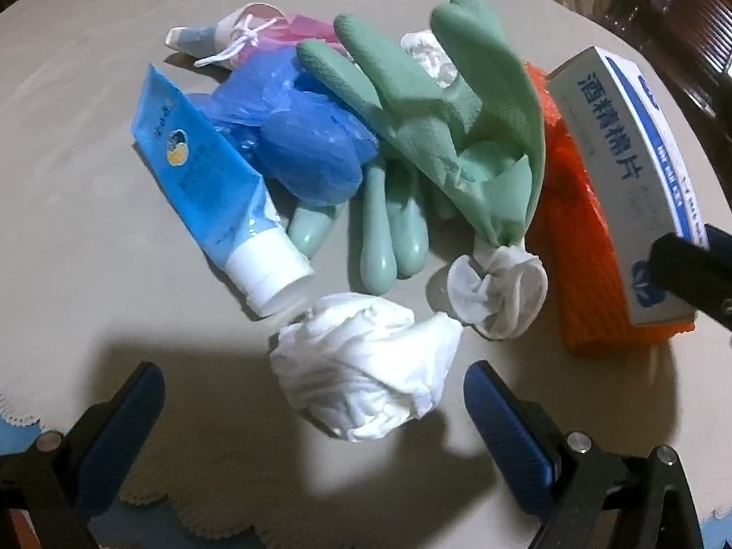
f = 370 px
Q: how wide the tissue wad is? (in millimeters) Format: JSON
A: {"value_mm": 56}
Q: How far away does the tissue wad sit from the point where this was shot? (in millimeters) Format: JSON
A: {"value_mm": 96}
